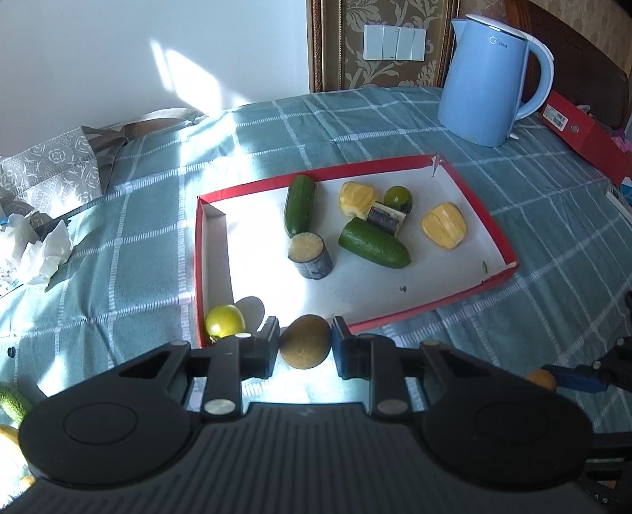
To end up at the blue kettle, does the cucumber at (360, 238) have to move farther from the camera or closer to it?

farther

in the frame, does the cucumber sit left or right of the blue kettle?

left

With the gripper camera view in mind, would the cucumber be narrower than 2 inches? (Y/N)

Y

Compared to the cucumber, is the blue kettle down or up on screen?

up

